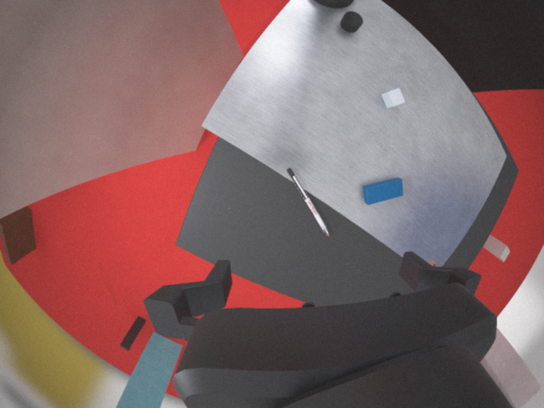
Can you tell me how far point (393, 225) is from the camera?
0.361 metres

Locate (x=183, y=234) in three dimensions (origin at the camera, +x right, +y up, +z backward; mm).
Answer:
(-164, -57, -374)

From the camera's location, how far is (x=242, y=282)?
4.705 feet

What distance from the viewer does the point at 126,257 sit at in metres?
1.411

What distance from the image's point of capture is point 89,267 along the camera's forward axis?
58.54 inches

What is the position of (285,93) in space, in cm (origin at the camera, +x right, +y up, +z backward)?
(2.0, 16.9, -29.6)

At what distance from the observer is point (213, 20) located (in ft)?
1.650

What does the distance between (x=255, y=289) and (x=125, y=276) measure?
3.813 feet

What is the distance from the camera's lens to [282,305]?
4.925 ft

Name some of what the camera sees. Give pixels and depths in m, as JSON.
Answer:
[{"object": "pencil", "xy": [307, 200], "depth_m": 0.341}, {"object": "block", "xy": [382, 190], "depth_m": 0.322}, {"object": "cap", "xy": [351, 22], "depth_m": 0.231}, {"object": "cube", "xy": [393, 97], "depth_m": 0.268}]

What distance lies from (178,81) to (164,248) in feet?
3.826

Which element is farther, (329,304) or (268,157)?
(329,304)

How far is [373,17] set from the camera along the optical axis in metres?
0.241

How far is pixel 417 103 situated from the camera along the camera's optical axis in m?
0.289

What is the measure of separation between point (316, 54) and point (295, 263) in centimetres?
36.4

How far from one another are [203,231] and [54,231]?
94.09 inches

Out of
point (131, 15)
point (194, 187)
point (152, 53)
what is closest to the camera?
point (131, 15)

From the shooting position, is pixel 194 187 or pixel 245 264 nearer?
pixel 245 264
